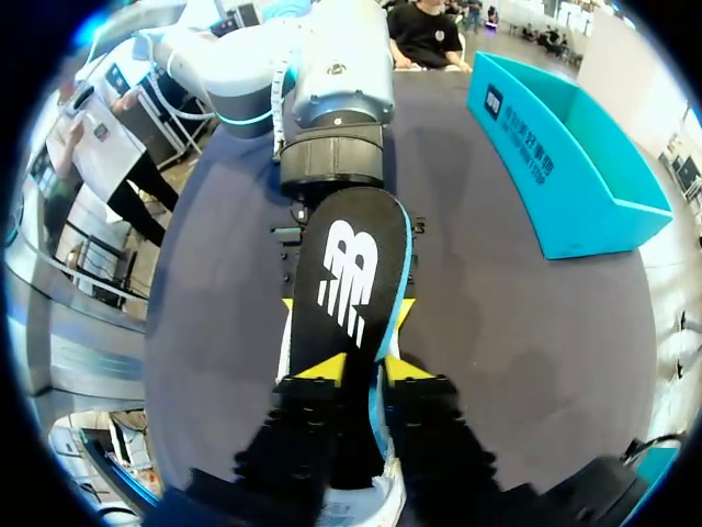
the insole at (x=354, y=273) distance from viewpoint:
4.4 inches
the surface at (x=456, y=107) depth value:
14.5 inches
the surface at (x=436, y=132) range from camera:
13.3 inches
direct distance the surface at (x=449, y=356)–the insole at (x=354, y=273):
6.3 inches
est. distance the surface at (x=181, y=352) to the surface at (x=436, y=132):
21.3 inches
